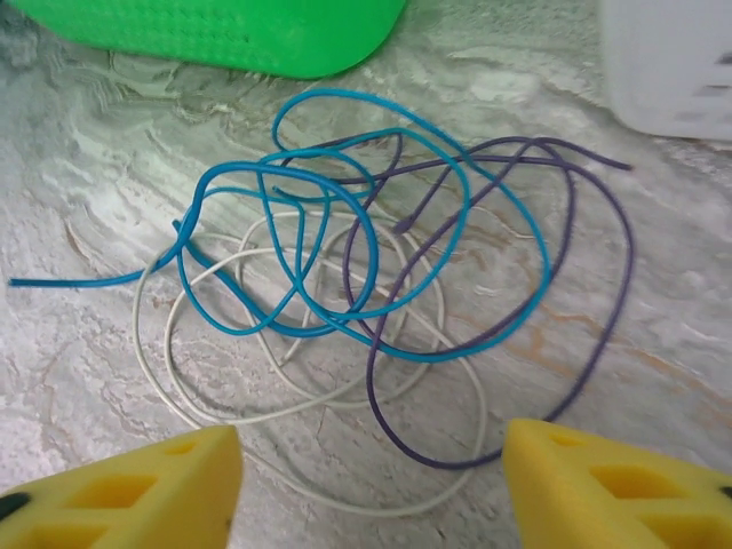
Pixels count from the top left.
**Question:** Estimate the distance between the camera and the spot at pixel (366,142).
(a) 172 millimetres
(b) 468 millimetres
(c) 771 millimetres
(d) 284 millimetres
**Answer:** (a) 172 millimetres

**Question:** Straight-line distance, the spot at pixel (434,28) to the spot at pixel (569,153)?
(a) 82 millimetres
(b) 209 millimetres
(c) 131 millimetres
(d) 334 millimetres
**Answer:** (a) 82 millimetres

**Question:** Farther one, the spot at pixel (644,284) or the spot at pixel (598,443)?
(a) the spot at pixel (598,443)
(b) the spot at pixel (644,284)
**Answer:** (b) the spot at pixel (644,284)

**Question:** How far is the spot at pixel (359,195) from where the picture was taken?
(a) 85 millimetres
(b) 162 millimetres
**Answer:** (b) 162 millimetres

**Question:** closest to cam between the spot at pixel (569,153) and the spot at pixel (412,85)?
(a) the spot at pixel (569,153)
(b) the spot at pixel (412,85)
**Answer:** (a) the spot at pixel (569,153)

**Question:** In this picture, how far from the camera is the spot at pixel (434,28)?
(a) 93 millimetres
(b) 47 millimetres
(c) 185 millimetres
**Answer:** (c) 185 millimetres

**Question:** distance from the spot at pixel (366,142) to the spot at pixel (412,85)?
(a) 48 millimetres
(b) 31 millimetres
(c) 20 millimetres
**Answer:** (b) 31 millimetres

